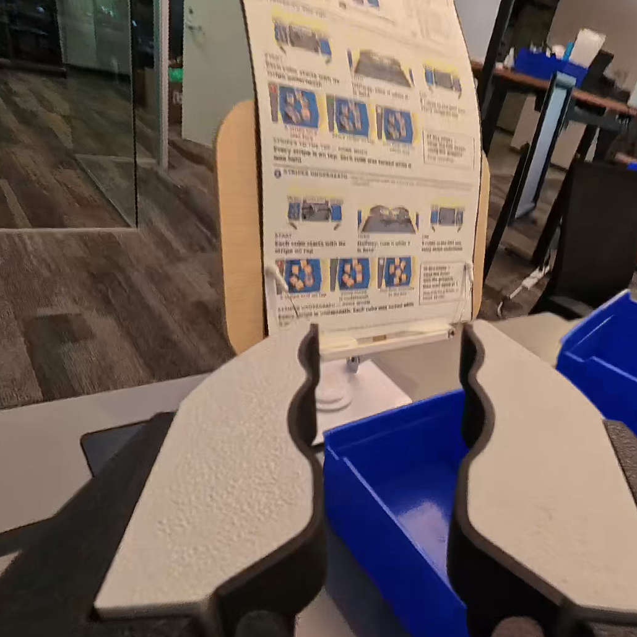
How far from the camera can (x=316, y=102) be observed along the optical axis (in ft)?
1.55

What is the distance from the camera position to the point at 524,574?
60 millimetres

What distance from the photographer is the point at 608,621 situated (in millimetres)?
54

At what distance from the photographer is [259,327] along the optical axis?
47.3 cm

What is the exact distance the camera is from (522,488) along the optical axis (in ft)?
0.24

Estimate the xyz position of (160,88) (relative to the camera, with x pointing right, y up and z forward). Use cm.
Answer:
(-101.0, 154.5, 377.2)

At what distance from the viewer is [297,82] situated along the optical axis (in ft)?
1.52

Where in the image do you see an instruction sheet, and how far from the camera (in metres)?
(354, 96), 0.494 metres

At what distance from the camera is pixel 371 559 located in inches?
16.46

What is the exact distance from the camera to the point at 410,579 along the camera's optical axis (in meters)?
0.37
